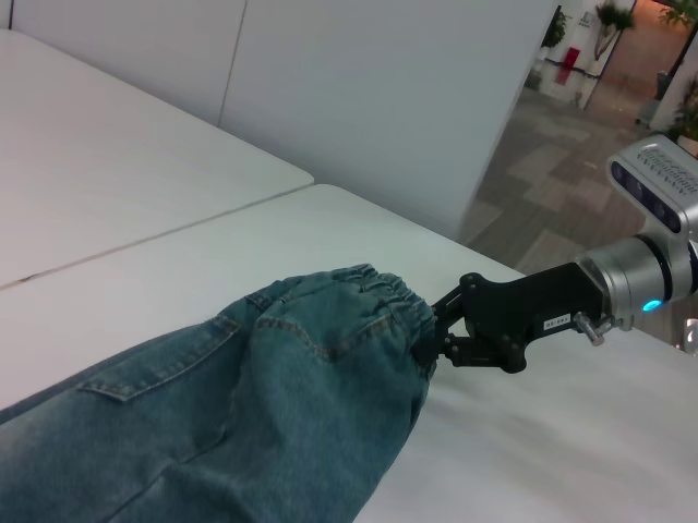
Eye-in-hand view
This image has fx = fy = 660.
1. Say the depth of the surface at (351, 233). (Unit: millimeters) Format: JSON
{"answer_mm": 784}
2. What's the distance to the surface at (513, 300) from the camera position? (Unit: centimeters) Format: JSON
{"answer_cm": 50.2}
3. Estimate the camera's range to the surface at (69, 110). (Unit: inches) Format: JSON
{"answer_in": 33.8}
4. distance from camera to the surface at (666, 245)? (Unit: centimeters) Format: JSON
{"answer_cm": 49.0}
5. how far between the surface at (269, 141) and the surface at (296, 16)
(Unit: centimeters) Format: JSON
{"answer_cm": 17.6}
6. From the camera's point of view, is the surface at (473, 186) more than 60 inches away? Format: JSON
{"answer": false}
